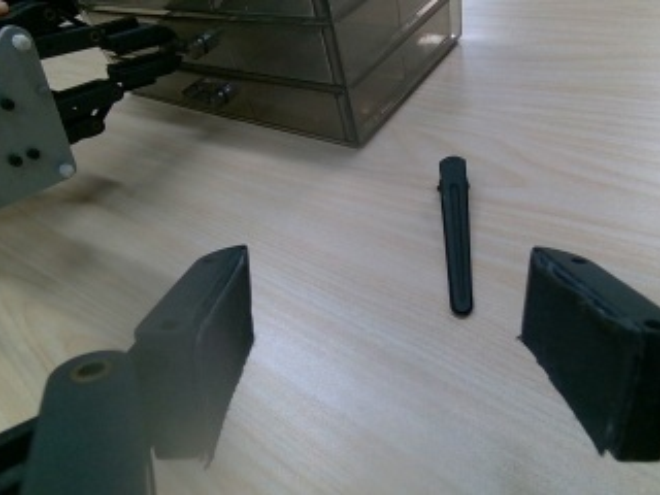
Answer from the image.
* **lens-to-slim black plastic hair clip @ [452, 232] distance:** 18.8 centimeters
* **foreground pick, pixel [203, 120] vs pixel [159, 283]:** Pixel [159, 283]
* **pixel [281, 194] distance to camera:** 24.0 centimeters
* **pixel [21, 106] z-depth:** 18.3 centimeters
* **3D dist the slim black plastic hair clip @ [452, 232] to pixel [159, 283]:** 13.9 centimeters
